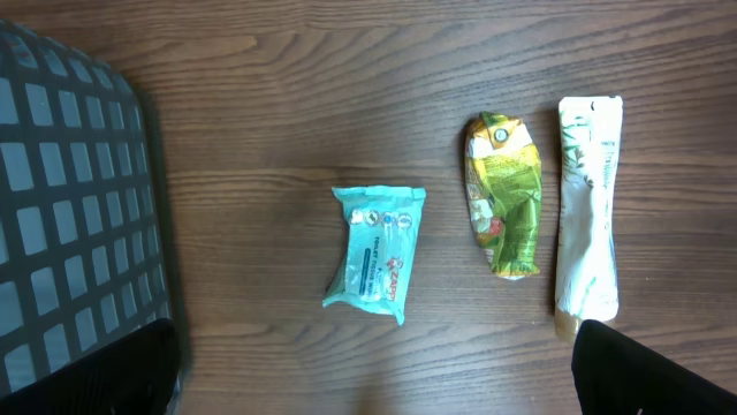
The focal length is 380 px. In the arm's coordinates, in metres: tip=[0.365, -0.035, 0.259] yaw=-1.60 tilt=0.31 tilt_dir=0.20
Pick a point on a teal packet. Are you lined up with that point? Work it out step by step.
Teal packet: pixel (382, 208)
Spot straight below the gripper: (388, 204)
Gap right in the image: about -0.005 m
Gap up in the image: about -0.004 m
Image right, in the arm's axes = (cos(yaw), sin(yaw)) = (cos(-1.60), sin(-1.60)) = (-0.029, -1.000)
Image up, in the arm's axes = (-sin(yaw), cos(yaw)) = (1.000, -0.029)
Move = gap right * image right + gap up * image up = -0.005 * (-0.029, -1.000) + (-0.004) * (1.000, -0.029) = (-0.004, 0.005) m
Goal = tip + move = (0.365, -0.035) + (-0.004, 0.005) = (0.361, -0.030) m
Distance to move = sqrt((-0.004)^2 + 0.005^2) = 0.006 m
Lined up (within 0.02 m)? 0.006 < 0.02, so yes
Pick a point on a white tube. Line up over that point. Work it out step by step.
White tube: pixel (587, 297)
Spot straight below the gripper: (388, 204)
Gap right in the image: about 0.169 m
Gap up in the image: about -0.070 m
Image right, in the arm's axes = (cos(yaw), sin(yaw)) = (cos(-1.60), sin(-1.60)) = (-0.029, -1.000)
Image up, in the arm's axes = (-sin(yaw), cos(yaw)) = (1.000, -0.029)
Move = gap right * image right + gap up * image up = 0.169 * (-0.029, -1.000) + (-0.070) * (1.000, -0.029) = (-0.075, -0.167) m
Goal = tip + move = (0.365, -0.035) + (-0.075, -0.167) = (0.290, -0.202) m
Distance to move = sqrt((-0.075)^2 + (-0.167)^2) = 0.183 m
Already lined up (within 0.02 m)? 0.183 >= 0.02, so no
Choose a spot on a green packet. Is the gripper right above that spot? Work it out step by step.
Green packet: pixel (502, 157)
Spot straight below the gripper: (388, 204)
Gap right in the image: about 0.090 m
Gap up in the image: about 0.045 m
Image right, in the arm's axes = (cos(yaw), sin(yaw)) = (cos(-1.60), sin(-1.60)) = (-0.029, -1.000)
Image up, in the arm's axes = (-sin(yaw), cos(yaw)) = (1.000, -0.029)
Move = gap right * image right + gap up * image up = 0.090 * (-0.029, -1.000) + 0.045 * (1.000, -0.029) = (0.042, -0.091) m
Goal = tip + move = (0.365, -0.035) + (0.042, -0.091) = (0.407, -0.126) m
Distance to move = sqrt(0.042^2 + (-0.091)^2) = 0.100 m
Lined up (within 0.02 m)? 0.100 >= 0.02, so no
